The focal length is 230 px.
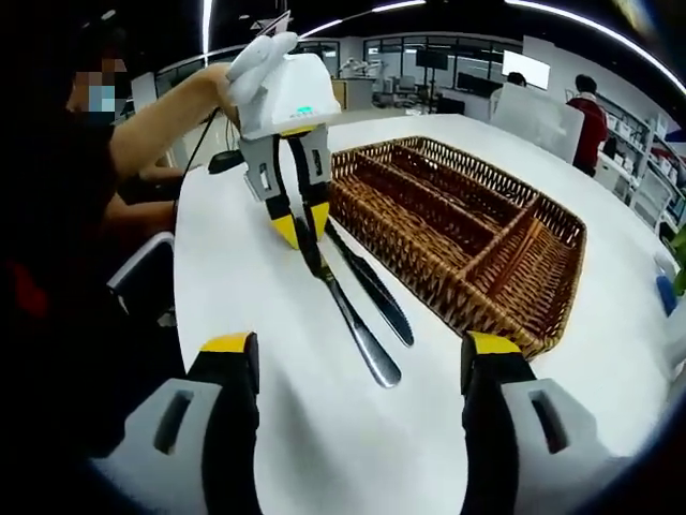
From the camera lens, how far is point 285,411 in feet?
0.403

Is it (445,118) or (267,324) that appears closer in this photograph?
(267,324)

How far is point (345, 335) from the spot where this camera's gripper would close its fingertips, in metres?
0.052

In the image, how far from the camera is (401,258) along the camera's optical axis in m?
0.198

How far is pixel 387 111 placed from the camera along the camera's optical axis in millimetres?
4129

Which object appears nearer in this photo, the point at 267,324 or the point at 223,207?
the point at 267,324

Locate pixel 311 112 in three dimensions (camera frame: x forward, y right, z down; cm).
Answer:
(12.2, -2.6, -7.9)

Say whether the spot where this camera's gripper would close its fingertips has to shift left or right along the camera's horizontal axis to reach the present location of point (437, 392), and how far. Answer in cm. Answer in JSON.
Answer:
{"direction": "right", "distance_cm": 5.0}

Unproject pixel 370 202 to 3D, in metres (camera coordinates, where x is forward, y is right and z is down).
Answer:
(0.304, 0.022, -0.052)

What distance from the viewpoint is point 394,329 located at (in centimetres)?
17.4

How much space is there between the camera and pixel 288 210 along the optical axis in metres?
0.213

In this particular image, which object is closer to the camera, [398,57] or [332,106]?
[332,106]

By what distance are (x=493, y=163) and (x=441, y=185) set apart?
255mm

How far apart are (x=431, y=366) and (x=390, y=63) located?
6.057m

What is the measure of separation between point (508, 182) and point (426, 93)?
15.921 feet

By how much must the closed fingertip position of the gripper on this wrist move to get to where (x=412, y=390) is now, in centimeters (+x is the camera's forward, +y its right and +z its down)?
(0.8, 3.1, 5.3)

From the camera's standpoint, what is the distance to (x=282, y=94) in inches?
4.37

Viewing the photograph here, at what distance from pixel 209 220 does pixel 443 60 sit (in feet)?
13.415

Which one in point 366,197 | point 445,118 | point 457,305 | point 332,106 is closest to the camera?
point 332,106

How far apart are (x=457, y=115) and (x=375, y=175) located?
947 millimetres

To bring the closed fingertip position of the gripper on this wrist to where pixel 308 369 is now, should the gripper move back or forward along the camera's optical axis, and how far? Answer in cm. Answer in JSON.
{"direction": "forward", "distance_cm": 2.2}

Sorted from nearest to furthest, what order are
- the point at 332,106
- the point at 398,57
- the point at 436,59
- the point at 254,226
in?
1. the point at 332,106
2. the point at 254,226
3. the point at 436,59
4. the point at 398,57

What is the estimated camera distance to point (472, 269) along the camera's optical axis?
16.5 centimetres

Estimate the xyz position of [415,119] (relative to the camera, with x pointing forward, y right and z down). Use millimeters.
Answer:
(757, 232, -462)

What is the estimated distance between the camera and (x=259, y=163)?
7.01 inches

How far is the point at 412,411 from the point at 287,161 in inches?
18.34

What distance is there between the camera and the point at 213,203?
333mm
